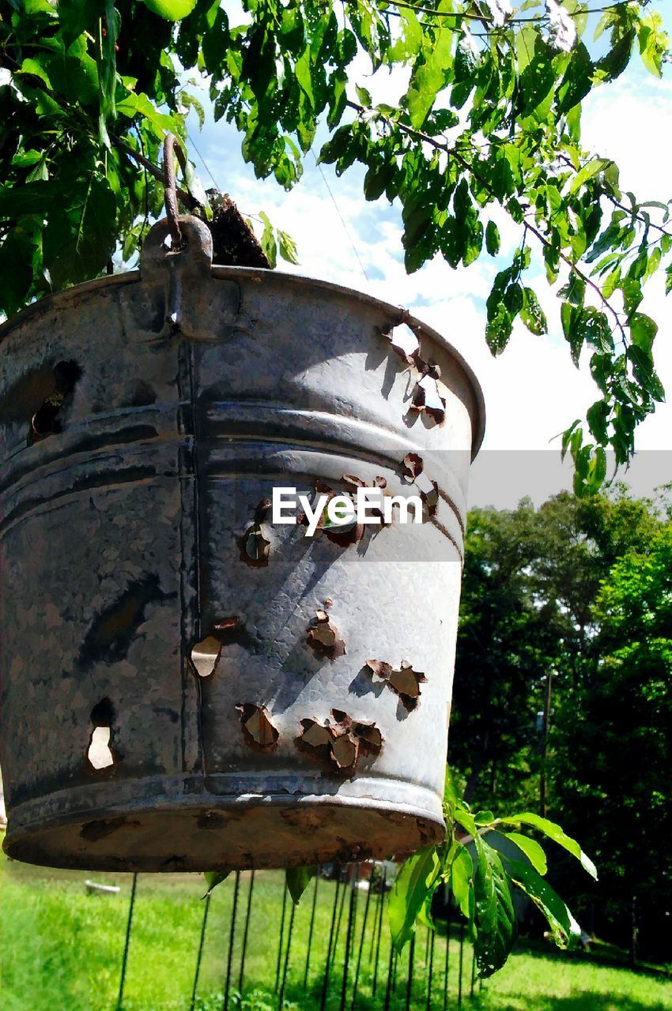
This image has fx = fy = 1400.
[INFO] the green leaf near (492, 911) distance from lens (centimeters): 68.3
